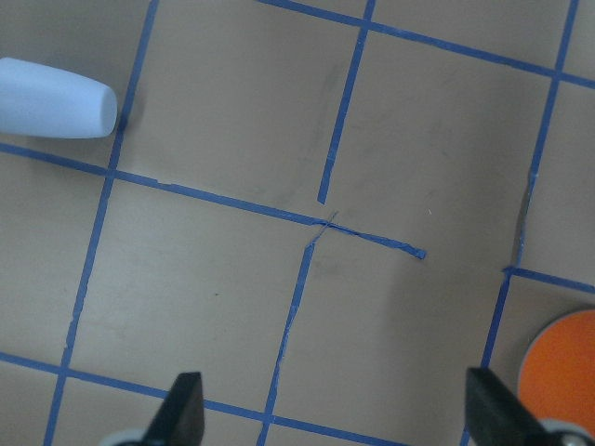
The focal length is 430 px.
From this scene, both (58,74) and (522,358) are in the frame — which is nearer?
(58,74)

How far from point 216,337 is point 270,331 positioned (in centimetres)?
6.4

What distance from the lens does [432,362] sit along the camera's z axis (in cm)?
52.5

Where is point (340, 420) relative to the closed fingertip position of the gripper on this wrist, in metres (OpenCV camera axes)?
(0.038, 0.181, 0.361)

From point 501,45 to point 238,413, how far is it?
0.55 meters

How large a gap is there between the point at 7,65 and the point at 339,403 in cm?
51.2

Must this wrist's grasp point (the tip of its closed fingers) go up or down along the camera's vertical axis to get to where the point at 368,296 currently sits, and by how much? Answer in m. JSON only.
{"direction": "down", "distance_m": 0.031}

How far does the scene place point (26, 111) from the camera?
1.406ft

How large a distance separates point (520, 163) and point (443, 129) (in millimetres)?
103

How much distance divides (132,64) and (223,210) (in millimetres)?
200

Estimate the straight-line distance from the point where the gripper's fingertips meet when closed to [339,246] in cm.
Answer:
36.1

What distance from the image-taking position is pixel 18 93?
1.384ft

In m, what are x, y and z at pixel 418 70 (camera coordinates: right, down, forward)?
(0.143, -0.183, 0.517)

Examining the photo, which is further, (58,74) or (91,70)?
(91,70)

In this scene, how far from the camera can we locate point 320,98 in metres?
0.51

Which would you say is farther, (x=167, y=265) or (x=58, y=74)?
(x=167, y=265)

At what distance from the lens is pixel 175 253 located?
1.674 feet

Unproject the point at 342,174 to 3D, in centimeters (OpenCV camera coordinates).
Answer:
(5.2, -5.8, 51.7)

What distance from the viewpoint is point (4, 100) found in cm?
42.0

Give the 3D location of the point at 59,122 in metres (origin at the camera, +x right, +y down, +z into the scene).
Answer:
(-0.245, -0.103, 0.440)

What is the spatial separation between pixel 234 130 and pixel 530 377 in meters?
0.47

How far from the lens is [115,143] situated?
506 mm

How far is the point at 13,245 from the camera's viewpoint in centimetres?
50.2

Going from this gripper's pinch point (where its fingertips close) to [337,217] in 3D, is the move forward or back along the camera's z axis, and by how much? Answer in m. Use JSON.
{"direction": "forward", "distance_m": 0.357}

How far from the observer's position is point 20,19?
49.6 centimetres
